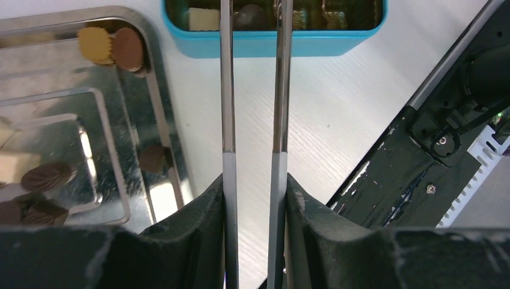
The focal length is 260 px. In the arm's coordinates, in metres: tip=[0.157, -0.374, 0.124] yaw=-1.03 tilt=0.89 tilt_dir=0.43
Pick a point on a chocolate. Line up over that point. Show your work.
Chocolate: at (48, 177)
Where the gripper would land: (242, 163)
Error right in the picture ≈ -0.169 m
Error up in the picture ≈ -0.007 m
Picture right, in the arm's axes = (cos(yaw), sin(yaw)) = (cos(-1.03), sin(-1.03)) = (0.515, -0.857)
Picture up, in the arm's axes = (-sin(yaw), cos(yaw)) = (0.857, 0.515)
Move = error right * picture right + error up * picture up = -0.169 * (0.515, -0.857) + (-0.007) * (0.857, 0.515) = (-0.093, 0.141) m
Goal = tip + move = (0.157, -0.374) + (-0.093, 0.141) = (0.064, -0.233) m
Length of the move = sqrt((-0.093)^2 + 0.141^2) = 0.169 m
Already lined up (within 0.02 m)? 0.169 >= 0.02, so no
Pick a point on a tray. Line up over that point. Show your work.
Tray: at (87, 109)
Where the gripper would land: (242, 163)
Error right in the picture ≈ -0.143 m
Error up in the picture ≈ 0.053 m
Picture right, in the arm's axes = (cos(yaw), sin(yaw)) = (cos(-1.03), sin(-1.03)) = (0.515, -0.857)
Picture up, in the arm's axes = (-sin(yaw), cos(yaw)) = (0.857, 0.515)
Move = error right * picture right + error up * picture up = -0.143 * (0.515, -0.857) + 0.053 * (0.857, 0.515) = (-0.028, 0.150) m
Goal = tip + move = (0.157, -0.374) + (-0.028, 0.150) = (0.129, -0.224) m
Length of the move = sqrt((-0.028)^2 + 0.150^2) = 0.153 m
Already lined up (within 0.02 m)? 0.153 >= 0.02, so no
